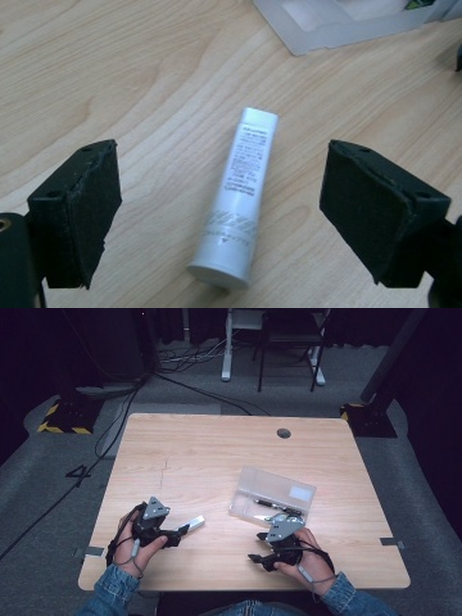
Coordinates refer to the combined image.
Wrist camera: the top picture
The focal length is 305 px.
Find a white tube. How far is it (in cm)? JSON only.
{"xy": [239, 201], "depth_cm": 13.0}
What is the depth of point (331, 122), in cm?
18.5
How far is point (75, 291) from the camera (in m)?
0.13
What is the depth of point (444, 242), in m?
0.07
